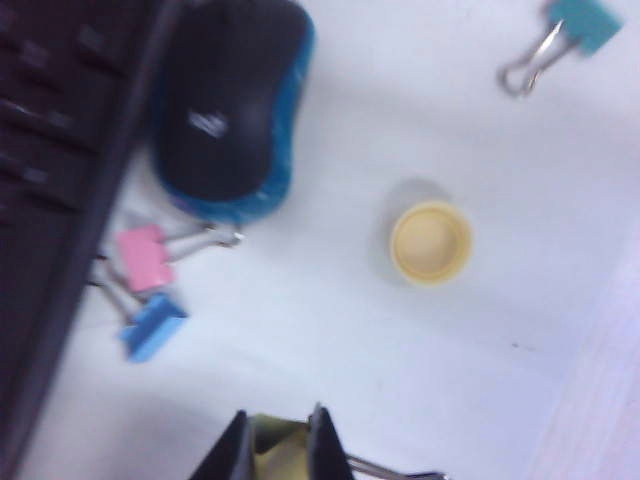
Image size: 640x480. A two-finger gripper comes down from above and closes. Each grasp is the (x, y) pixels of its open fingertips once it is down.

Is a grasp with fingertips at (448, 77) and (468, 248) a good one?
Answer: No

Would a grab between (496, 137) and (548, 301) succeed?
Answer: No

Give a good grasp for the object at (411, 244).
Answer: [[404, 182], [455, 306]]

